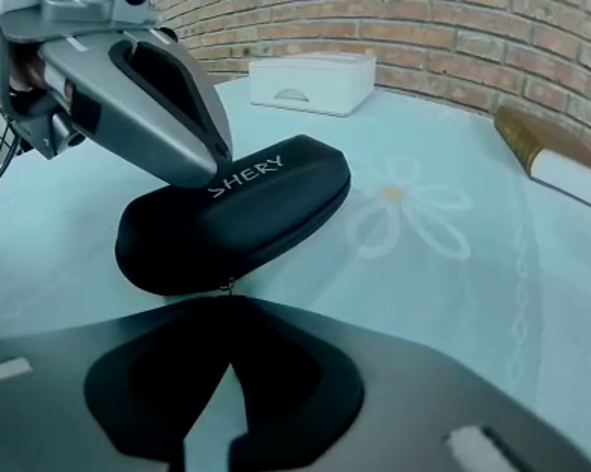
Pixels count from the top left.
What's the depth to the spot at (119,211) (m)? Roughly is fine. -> 0.18 meters
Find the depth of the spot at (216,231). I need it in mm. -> 108 millimeters
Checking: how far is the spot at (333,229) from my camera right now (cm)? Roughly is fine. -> 18 centimeters
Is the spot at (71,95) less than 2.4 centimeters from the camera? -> No
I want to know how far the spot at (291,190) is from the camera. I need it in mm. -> 127 millimeters
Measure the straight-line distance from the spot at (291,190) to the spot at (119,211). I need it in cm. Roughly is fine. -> 17 centimeters
